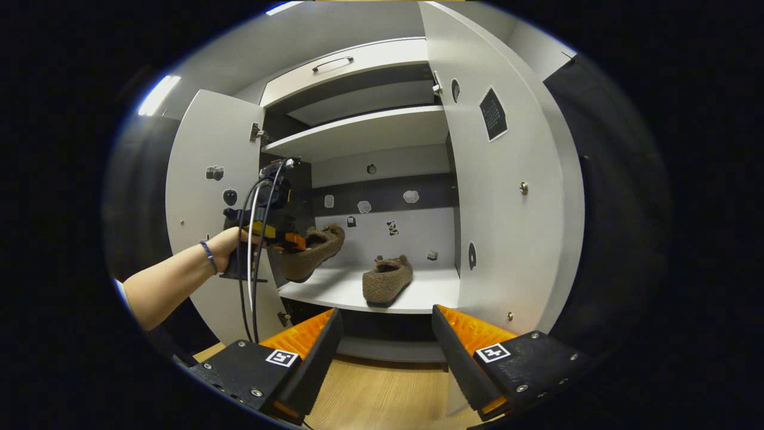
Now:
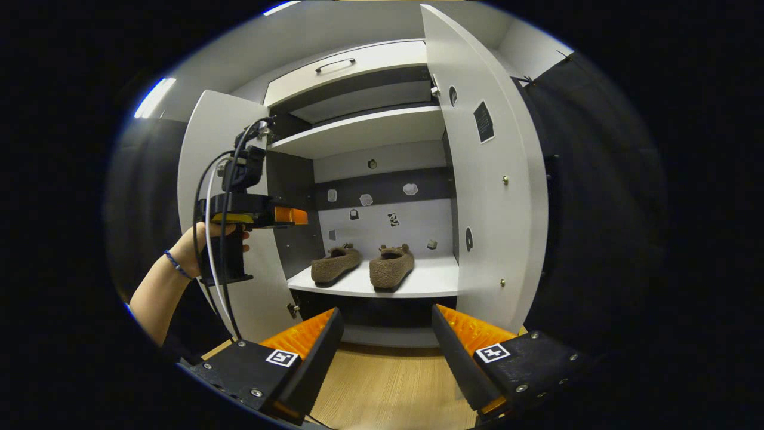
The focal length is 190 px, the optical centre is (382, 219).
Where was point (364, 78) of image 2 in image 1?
[363, 77]
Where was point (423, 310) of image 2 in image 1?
[419, 323]
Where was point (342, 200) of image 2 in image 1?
[339, 206]
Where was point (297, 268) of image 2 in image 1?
[289, 276]
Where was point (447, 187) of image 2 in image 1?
[449, 195]
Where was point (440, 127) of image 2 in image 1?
[442, 129]
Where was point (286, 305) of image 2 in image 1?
[276, 313]
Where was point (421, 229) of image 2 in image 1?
[420, 239]
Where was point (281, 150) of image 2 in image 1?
[277, 152]
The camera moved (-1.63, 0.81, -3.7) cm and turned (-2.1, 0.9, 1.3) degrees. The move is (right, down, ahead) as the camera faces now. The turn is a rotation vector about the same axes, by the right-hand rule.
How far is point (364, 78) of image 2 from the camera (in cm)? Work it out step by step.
Match in image 1: (363, 77)
Lens distortion: too large to triangulate
Depth by eye ≈ 39.4 cm
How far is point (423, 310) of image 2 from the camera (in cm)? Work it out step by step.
Match in image 1: (419, 323)
Lens distortion: too large to triangulate
Depth by eye ≈ 61.1 cm
